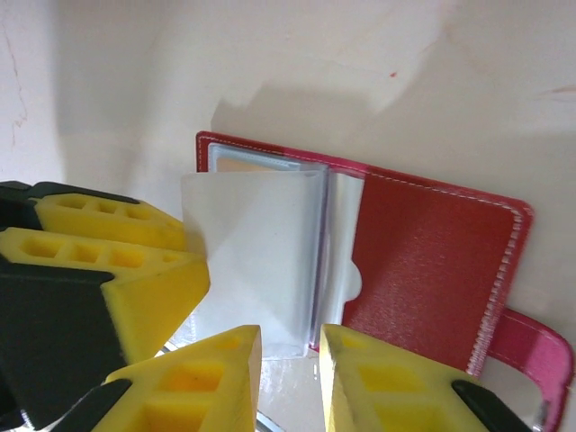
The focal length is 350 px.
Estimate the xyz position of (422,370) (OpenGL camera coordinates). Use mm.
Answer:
(26, -29, -67)

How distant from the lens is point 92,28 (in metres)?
0.24

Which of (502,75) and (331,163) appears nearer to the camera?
(502,75)

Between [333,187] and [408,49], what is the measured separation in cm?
5.7

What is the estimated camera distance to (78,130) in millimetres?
289

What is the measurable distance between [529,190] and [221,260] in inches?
4.43

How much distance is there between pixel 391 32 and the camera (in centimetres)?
12.3

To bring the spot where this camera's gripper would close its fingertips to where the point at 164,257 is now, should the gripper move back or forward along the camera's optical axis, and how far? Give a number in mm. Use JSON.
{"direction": "forward", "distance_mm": 27}

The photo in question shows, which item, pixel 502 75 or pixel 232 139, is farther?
pixel 232 139

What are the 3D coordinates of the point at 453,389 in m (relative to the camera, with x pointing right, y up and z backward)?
(0.029, -0.030, -0.060)

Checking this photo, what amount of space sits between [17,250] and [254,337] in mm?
74

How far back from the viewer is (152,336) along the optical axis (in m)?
0.11

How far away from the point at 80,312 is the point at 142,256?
0.03 m

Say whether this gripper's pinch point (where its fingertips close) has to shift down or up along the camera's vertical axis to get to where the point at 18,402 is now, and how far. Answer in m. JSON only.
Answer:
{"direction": "down", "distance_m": 0.021}

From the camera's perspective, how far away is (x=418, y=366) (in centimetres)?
6.8

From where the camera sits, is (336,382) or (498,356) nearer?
(336,382)

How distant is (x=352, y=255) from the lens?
5.92 inches

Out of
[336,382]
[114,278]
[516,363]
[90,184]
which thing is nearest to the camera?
[336,382]

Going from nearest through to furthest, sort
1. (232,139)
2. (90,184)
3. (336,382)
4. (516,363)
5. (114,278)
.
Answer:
1. (336,382)
2. (114,278)
3. (516,363)
4. (232,139)
5. (90,184)

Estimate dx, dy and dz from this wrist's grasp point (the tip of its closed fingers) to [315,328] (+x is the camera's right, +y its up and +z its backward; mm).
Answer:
(13, -21, -77)

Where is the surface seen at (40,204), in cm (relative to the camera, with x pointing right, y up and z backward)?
(-8.9, 0.4, -12.7)

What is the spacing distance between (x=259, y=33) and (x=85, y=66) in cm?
17.1

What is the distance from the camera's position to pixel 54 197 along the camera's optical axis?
0.14m

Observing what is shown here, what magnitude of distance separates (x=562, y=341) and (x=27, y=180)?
0.49m

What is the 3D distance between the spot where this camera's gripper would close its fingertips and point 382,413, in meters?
0.04

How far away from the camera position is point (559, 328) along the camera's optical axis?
11.5cm

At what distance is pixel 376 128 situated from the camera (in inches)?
5.34
